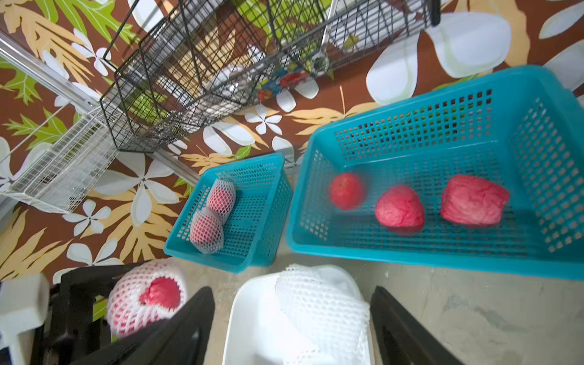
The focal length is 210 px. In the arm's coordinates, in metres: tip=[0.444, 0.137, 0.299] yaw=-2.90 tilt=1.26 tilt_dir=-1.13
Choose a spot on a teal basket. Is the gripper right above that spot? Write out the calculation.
Teal basket: at (497, 128)
Spot straight below the gripper: (405, 354)
Offset right in the picture: about 0.234 m
Offset up in the picture: about 0.256 m
Picture right, in the arm's axes = (cos(yaw), sin(yaw)) = (cos(-2.90), sin(-2.90)) = (-0.971, -0.239)
Picture up, in the arm's axes = (-sin(yaw), cos(yaw)) = (0.239, -0.971)
Move = offset right * picture right + offset up * picture up = 0.234 * (-0.971, -0.239) + 0.256 * (0.239, -0.971) = (-0.166, -0.305) m
Target = tip + move = (0.444, 0.137) + (-0.166, -0.305) = (0.278, -0.168) m
Distance to move = sqrt((-0.166)^2 + (-0.305)^2) = 0.347 m
Lined up (within 0.02 m)? 0.347 >= 0.02, so no
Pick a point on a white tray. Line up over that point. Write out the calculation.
White tray: at (262, 335)
Spot straight below the gripper: (405, 354)
Offset right in the picture: about -0.243 m
Offset up in the picture: about 0.034 m
Picture right, in the arm's axes = (cos(yaw), sin(yaw)) = (cos(-2.90), sin(-2.90)) = (-0.971, -0.239)
Picture up, in the arm's axes = (-sin(yaw), cos(yaw)) = (0.239, -0.971)
Move = offset right * picture right + offset up * picture up = -0.243 * (-0.971, -0.239) + 0.034 * (0.239, -0.971) = (0.244, 0.025) m
Target = tip + move = (0.444, 0.137) + (0.244, 0.025) = (0.688, 0.162) m
Distance to move = sqrt(0.244^2 + 0.025^2) = 0.245 m
Lined up to begin with (within 0.02 m)? 0.245 >= 0.02, so no
